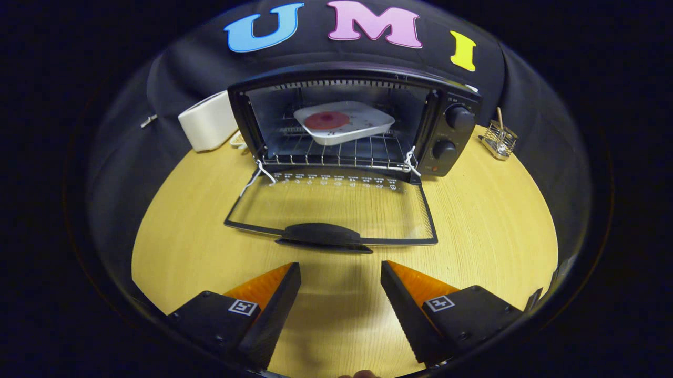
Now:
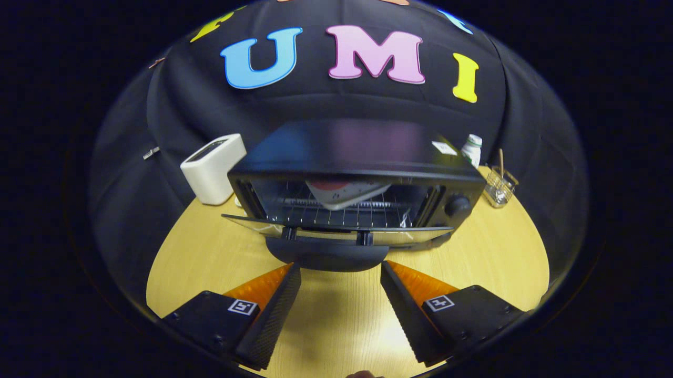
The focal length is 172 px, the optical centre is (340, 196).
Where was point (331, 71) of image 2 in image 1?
[330, 34]
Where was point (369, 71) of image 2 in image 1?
[368, 35]
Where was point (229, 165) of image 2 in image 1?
[225, 115]
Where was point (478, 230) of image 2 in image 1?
[484, 180]
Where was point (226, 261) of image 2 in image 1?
[213, 203]
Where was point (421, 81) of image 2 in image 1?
[419, 46]
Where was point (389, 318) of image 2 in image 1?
hidden
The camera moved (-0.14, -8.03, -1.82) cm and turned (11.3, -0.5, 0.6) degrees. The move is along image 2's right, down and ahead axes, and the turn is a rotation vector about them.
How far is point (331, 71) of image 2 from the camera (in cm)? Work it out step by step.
Same point in image 1: (330, 34)
Lens distortion: too large to triangulate
Depth ≈ 47.4 cm
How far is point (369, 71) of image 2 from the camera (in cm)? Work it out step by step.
Same point in image 1: (368, 35)
Lens distortion: too large to triangulate
Depth ≈ 47.2 cm
